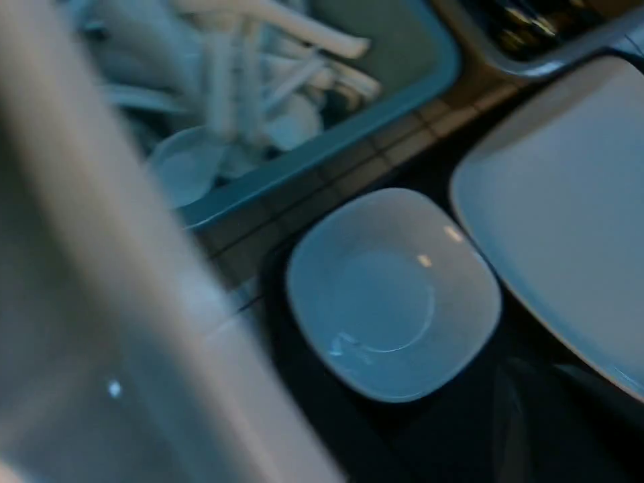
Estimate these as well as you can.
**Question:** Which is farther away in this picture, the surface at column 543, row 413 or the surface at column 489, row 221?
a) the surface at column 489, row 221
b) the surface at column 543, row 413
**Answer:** a

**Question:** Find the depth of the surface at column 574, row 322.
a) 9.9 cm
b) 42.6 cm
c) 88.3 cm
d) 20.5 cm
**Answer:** b

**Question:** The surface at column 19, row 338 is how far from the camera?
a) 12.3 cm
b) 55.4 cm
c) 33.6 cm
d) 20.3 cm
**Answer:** c

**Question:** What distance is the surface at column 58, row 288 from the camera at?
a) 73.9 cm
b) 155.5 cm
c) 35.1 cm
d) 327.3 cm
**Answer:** c

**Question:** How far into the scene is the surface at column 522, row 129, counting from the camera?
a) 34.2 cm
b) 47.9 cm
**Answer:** b

